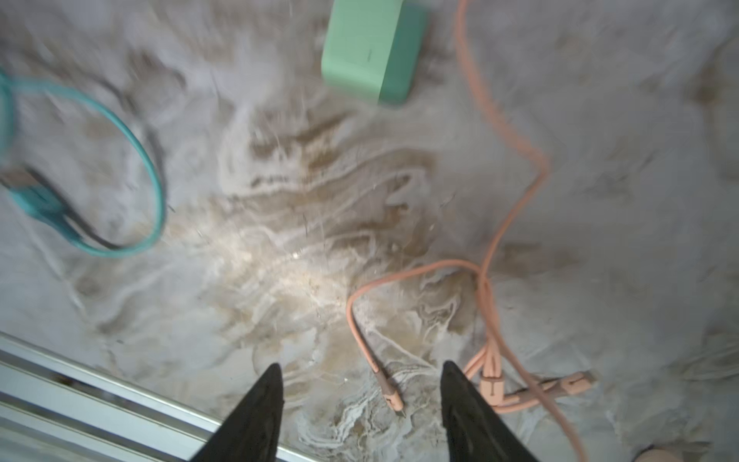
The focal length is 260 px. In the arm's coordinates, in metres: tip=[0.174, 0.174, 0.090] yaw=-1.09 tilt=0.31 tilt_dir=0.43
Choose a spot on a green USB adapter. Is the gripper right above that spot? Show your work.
Green USB adapter: at (368, 49)
Where the gripper would land: (364, 292)
Offset right in the image ≈ 0.001 m
Offset up in the image ≈ 0.126 m
Image right, in the arm's axes = (cos(yaw), sin(yaw)) = (cos(-1.09), sin(-1.09)) = (0.462, -0.887)
Image up, in the arm's axes = (-sin(yaw), cos(yaw)) = (0.887, 0.462)
Move = offset right * image right + offset up * image up = 0.001 * (0.462, -0.887) + 0.126 * (0.887, 0.462) = (0.112, 0.057) m
Goal = tip + move = (0.174, 0.174) + (0.112, 0.057) = (0.286, 0.231) m
Distance to move = sqrt(0.112^2 + 0.057^2) = 0.126 m
Lined up (within 0.02 m)? 0.126 >= 0.02, so no
